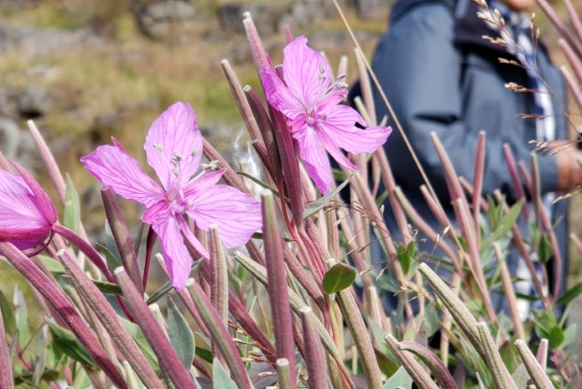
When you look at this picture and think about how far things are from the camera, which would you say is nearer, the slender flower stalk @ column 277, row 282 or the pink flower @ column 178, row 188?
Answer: the slender flower stalk
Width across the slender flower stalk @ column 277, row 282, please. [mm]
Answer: 4 mm
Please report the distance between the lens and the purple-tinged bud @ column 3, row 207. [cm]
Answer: 29.7 cm
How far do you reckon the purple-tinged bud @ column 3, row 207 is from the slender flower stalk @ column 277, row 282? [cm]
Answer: 8.1 cm
